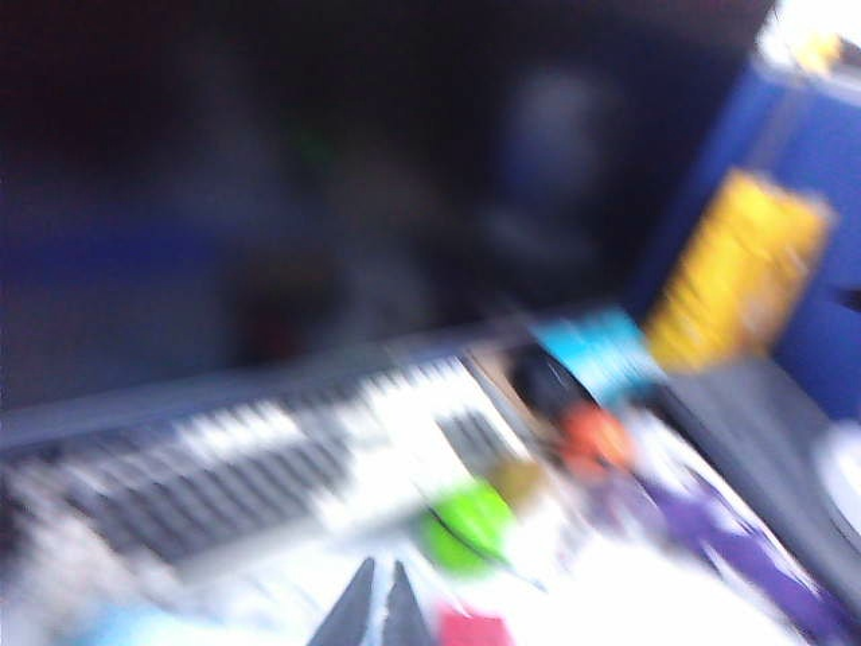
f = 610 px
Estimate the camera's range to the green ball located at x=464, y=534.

roughly 51.4 cm

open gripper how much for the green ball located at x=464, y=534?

roughly 8.1 cm

